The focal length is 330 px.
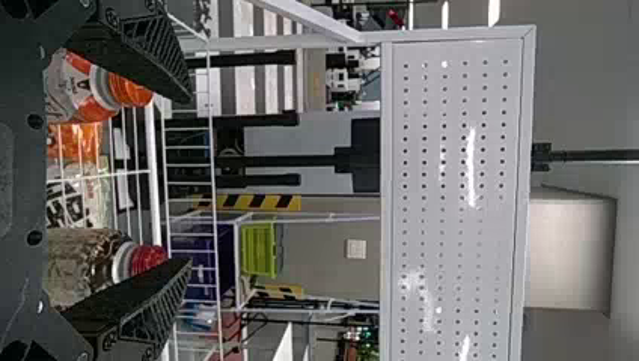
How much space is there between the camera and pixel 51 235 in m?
0.281

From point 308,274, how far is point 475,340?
1.829m

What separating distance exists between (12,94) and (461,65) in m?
0.440

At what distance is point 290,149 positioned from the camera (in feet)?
7.235

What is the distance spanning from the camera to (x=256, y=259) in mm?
1914

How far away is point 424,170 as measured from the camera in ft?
1.433

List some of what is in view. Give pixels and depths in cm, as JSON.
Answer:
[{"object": "orange-capped bottle", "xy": [79, 89], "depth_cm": 24.7}]

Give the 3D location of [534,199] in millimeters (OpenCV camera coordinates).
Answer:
(1322, 124, 1995)

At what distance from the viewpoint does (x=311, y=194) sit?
220.1cm

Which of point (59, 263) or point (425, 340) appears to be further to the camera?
point (425, 340)

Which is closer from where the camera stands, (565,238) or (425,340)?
(425,340)

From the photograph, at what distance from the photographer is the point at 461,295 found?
448 mm

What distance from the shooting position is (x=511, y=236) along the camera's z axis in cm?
43.2

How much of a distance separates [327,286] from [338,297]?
9.9cm

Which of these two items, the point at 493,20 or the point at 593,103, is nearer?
the point at 593,103

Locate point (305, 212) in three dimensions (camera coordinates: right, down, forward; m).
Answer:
(-0.097, 0.225, 2.184)

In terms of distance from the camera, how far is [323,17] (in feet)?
1.212

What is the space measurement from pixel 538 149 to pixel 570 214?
102.5 centimetres
